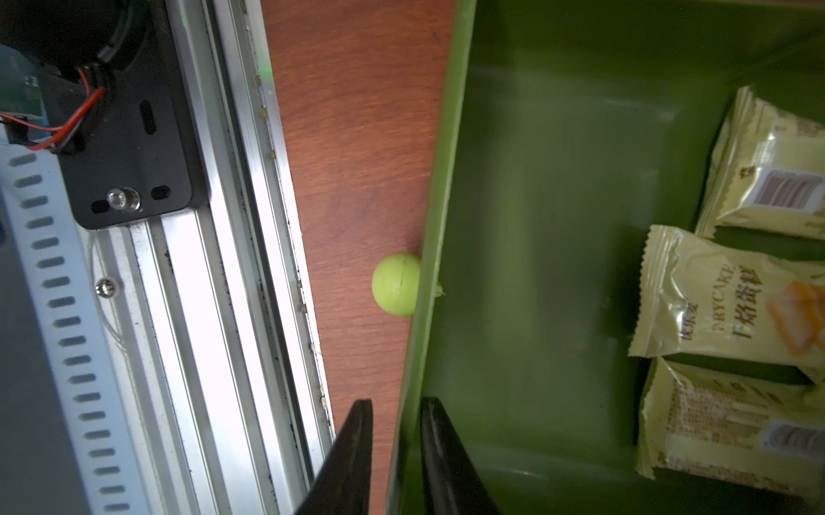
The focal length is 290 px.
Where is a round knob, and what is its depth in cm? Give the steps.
Position in the image: (397, 286)
Endpoints: (390, 313), (400, 252)
Apparent size = sqrt((400 - 390)**2 + (313 - 252)**2) = 62 px
Actual size ~ 2.4 cm
Distance from the camera = focal length * actual size / apparent size = 290 * 2.4 / 62 = 11.2 cm
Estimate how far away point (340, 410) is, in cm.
16.0
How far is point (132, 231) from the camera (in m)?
0.16
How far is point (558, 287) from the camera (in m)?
0.14
